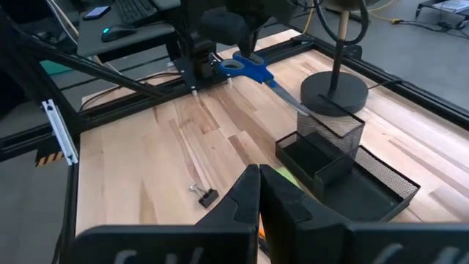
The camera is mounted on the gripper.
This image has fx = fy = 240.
Your fingertips get to the organizer at (352, 182) if you move the hand 0.182 m to the right, 0.164 m down and 0.254 m forward.
Seen from the hand camera, aiming at the blue-handled scissors at (239, 66) calls for a shift up.
Pointing the fingers straight at the black clip at (209, 195) calls for a shift of 0.063 m to the left and 0.190 m down.
Projected onto the approach axis, the distance from the fingertips to the black clip at (209, 195) comes to 0.252 m.
In the left-right direction, the blue-handled scissors at (239, 66) is displaced from the claw by 0.010 m to the left.
Along the tool axis, the blue-handled scissors at (239, 66) sits beyond the tool tip by 0.304 m.
